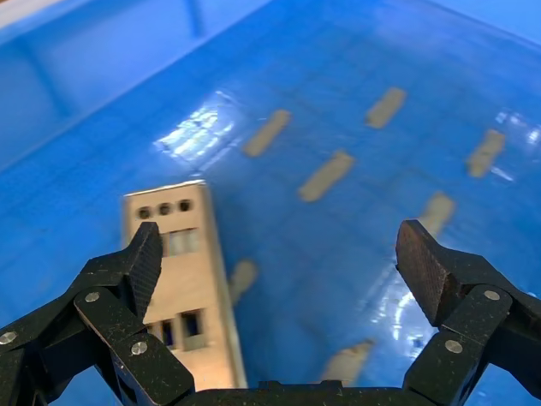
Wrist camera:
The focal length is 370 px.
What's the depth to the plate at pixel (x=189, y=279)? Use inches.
7.3 inches

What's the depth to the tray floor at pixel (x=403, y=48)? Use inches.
12.9 inches

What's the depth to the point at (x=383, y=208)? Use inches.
9.5 inches

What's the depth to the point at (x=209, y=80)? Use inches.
11.7 inches

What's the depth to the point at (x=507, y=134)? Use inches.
10.9 inches

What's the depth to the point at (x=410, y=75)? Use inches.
12.2 inches

